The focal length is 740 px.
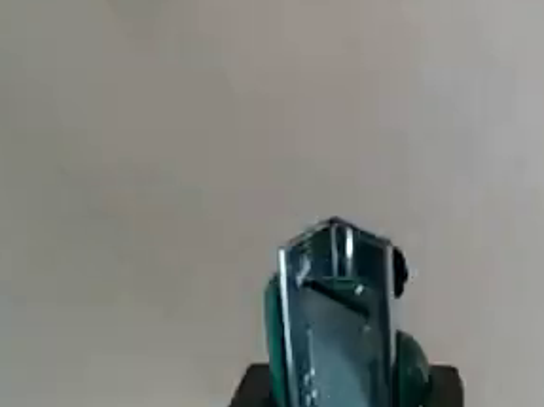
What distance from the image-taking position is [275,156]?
1.486ft

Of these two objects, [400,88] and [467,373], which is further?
[467,373]

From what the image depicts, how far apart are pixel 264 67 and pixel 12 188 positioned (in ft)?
0.570

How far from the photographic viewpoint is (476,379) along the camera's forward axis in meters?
0.575

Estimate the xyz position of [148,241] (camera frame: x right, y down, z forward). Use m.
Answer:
(-0.077, 0.024, 0.496)

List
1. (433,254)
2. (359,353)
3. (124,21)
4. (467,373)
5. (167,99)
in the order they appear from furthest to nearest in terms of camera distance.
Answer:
(467,373)
(433,254)
(167,99)
(124,21)
(359,353)

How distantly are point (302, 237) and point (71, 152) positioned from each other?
339mm

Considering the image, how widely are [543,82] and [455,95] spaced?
2.06 inches

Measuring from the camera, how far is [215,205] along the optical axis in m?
0.477

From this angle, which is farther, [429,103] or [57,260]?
[57,260]

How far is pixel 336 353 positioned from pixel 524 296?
0.414m

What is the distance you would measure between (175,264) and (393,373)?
0.375 meters

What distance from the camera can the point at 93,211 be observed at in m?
0.481

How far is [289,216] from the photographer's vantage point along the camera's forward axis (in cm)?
48.1

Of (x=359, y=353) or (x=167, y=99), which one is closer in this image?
(x=359, y=353)

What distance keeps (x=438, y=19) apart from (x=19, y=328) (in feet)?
1.168

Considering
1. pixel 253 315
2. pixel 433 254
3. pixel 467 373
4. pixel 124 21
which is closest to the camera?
pixel 124 21

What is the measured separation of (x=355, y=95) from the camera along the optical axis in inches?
16.77

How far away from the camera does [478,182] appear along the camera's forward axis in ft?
1.506

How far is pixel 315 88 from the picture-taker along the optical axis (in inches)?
16.67

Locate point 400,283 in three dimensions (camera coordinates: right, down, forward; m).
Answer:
(0.026, 0.016, 0.147)

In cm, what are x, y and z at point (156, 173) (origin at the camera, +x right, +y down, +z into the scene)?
(-6.8, -1.9, 46.3)

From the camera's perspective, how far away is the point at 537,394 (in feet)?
1.918
